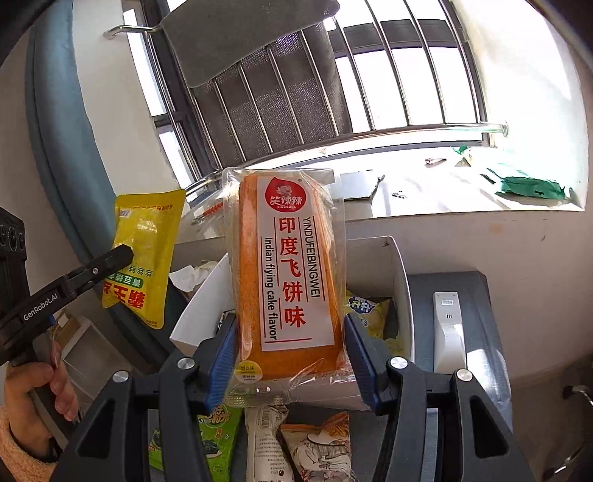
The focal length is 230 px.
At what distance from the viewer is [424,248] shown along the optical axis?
0.365 m

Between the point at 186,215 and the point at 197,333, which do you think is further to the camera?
the point at 186,215

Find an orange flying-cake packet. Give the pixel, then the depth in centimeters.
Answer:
(290,262), 12.5 centimeters

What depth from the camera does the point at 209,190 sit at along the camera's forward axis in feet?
3.521

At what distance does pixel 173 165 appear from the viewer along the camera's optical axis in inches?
33.14

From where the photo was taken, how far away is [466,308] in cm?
28.5

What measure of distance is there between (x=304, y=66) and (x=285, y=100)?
0.145 m

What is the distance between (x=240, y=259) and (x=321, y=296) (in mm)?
47

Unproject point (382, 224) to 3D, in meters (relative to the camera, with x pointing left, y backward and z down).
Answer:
(-0.143, -0.373, -0.029)

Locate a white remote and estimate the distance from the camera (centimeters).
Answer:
(447, 329), 24.9 centimeters

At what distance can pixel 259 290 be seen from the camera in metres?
0.115

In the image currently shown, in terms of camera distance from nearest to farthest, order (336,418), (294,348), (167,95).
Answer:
(294,348) < (336,418) < (167,95)

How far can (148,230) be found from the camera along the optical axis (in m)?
0.175

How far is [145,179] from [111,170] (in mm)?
150

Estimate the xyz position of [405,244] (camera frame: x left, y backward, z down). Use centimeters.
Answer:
(-18.9, -37.6, 0.4)

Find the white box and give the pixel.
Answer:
(403, 296)

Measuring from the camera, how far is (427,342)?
0.266m

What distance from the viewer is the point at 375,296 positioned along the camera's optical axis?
367mm

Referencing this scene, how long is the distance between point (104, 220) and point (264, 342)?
2.104 feet

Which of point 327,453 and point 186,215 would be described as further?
point 186,215
